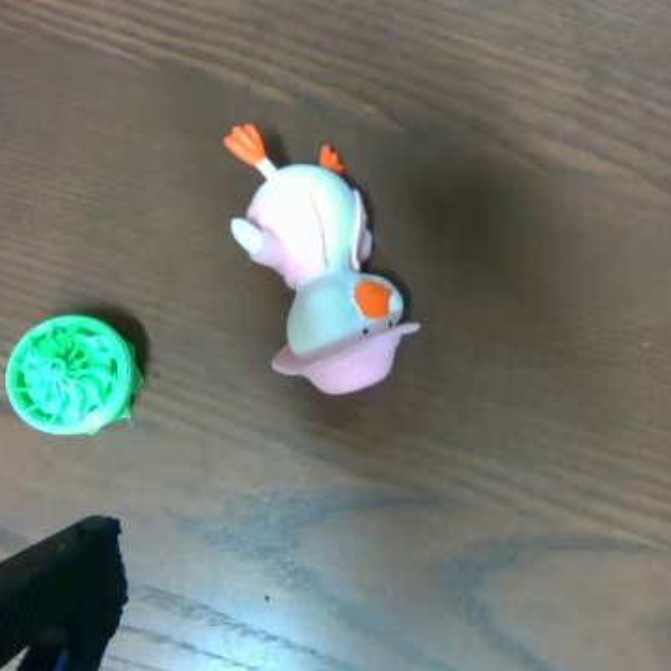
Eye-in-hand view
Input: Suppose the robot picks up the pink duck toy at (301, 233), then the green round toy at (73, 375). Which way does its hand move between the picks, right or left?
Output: left
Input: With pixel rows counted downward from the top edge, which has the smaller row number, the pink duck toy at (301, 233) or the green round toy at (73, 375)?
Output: the pink duck toy
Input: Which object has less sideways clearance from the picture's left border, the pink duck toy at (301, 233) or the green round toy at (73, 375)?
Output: the green round toy
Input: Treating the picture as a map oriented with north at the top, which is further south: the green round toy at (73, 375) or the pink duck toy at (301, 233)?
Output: the green round toy
